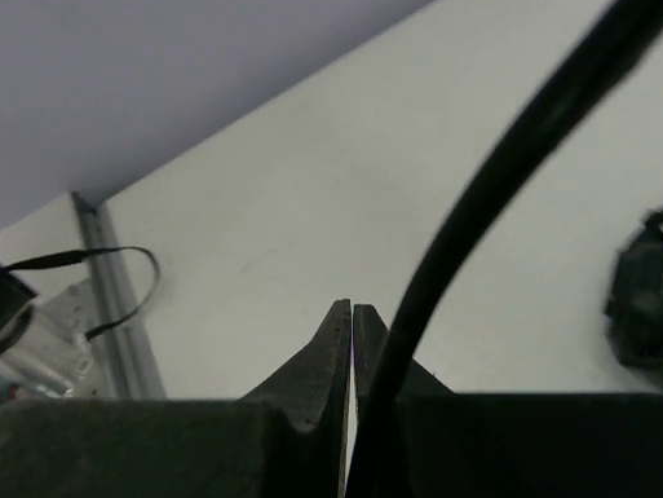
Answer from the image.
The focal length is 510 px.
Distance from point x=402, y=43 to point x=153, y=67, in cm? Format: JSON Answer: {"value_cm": 34.2}
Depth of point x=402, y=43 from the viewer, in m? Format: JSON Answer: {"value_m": 0.707}
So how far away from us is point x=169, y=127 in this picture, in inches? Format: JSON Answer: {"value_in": 28.8}
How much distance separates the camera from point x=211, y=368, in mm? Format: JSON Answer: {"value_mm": 474}
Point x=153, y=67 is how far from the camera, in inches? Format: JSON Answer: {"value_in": 26.5}
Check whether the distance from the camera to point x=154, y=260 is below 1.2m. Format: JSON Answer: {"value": true}
